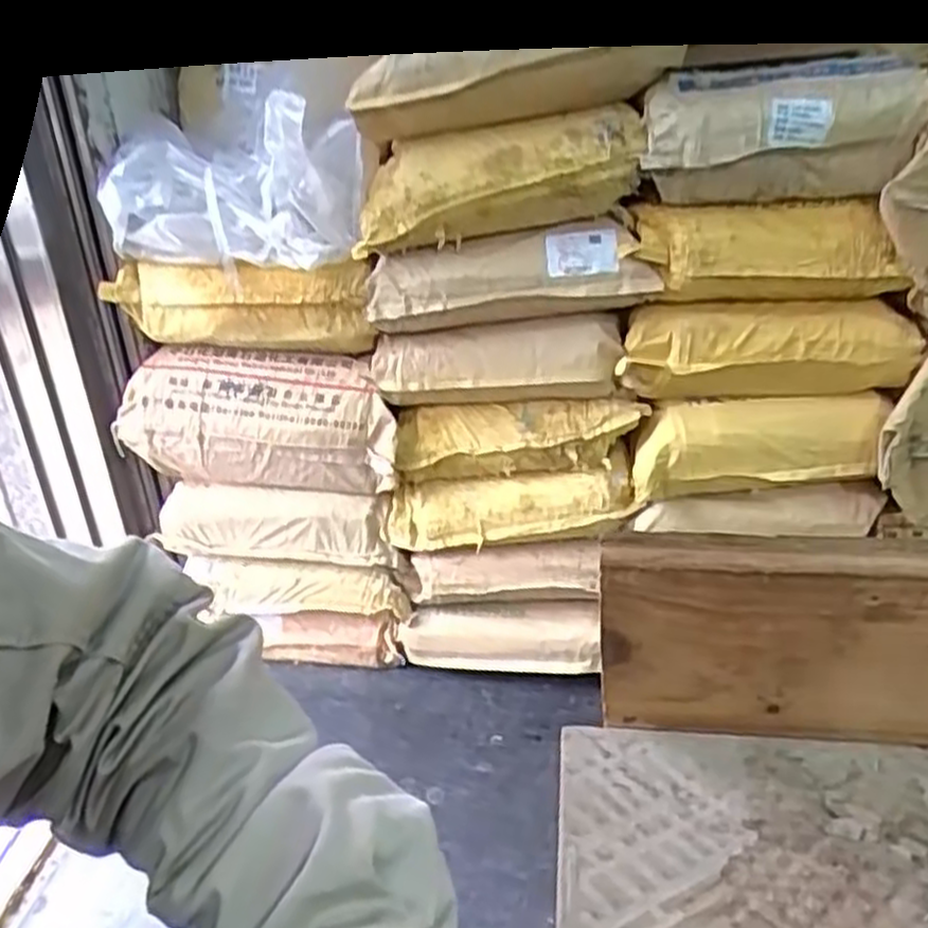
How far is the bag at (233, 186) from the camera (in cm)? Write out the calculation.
Opposite edges: (98, 183), (362, 183)
Real size ≈ 39.7 cm
Size in pixels = 362 - 98 = 264 px
Focal length ≈ 840 px
Distance = focal length * real size / size in pixels = 840 * 39.7 / 264 = 126.3 cm
